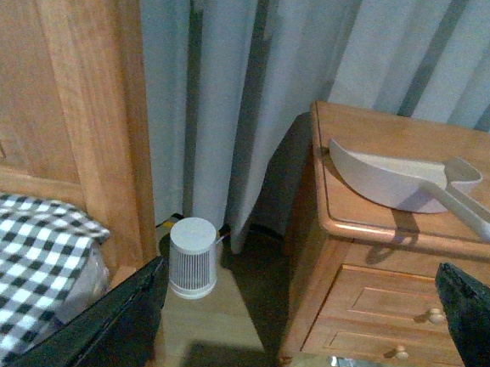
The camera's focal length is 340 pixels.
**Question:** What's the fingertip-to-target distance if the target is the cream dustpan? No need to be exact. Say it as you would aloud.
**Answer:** Three hundred eighty-six millimetres.

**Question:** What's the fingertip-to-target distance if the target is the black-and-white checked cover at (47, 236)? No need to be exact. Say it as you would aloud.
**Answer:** Three hundred fifty-eight millimetres.

